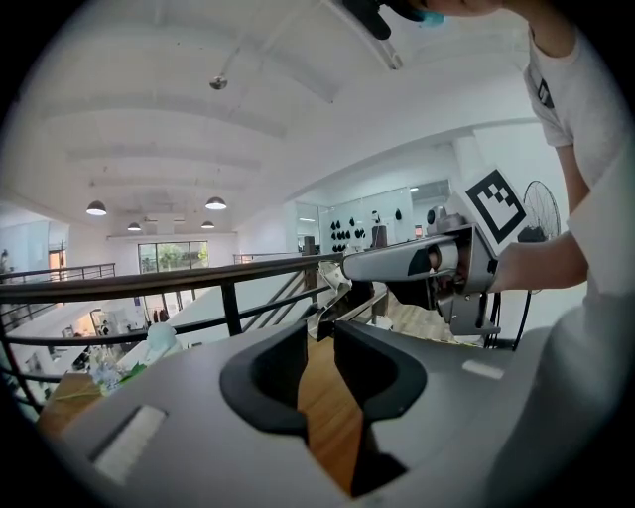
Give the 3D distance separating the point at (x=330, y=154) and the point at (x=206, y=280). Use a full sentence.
distance from the point at (x=330, y=154) to the point at (x=206, y=280) is roughly 2.35 metres
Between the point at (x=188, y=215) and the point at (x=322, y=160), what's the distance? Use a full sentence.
The segment joining the point at (x=188, y=215) and the point at (x=322, y=160) has a length of 5.22 metres.
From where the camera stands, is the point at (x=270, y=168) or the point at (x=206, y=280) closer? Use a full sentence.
Looking at the point at (x=270, y=168) and the point at (x=206, y=280), what sits nearer the lens is the point at (x=206, y=280).
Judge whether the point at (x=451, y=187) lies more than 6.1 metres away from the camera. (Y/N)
N
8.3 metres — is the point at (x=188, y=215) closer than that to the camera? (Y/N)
Y
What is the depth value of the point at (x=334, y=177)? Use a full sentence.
From the lens, the point at (x=334, y=177) is about 2.23 metres away.
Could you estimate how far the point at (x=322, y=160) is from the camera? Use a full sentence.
The point at (x=322, y=160) sits 2.20 metres from the camera.
